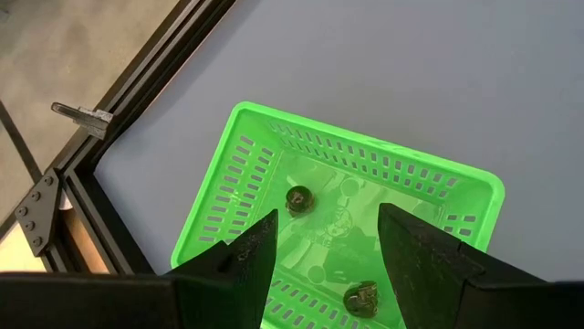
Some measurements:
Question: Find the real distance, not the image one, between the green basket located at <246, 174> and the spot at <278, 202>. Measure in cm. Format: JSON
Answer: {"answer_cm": 3.5}

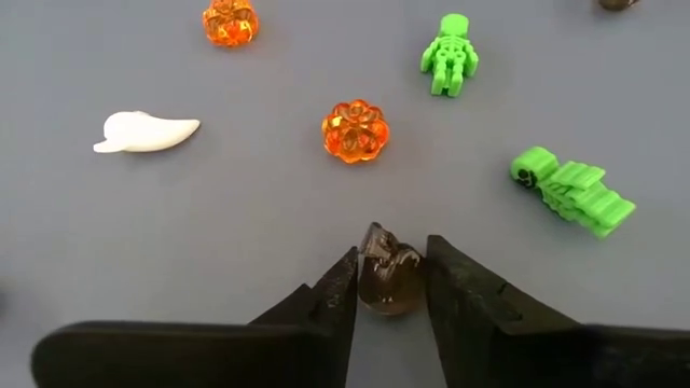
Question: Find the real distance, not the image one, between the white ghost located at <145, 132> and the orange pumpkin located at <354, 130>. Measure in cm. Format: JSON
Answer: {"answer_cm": 7.7}

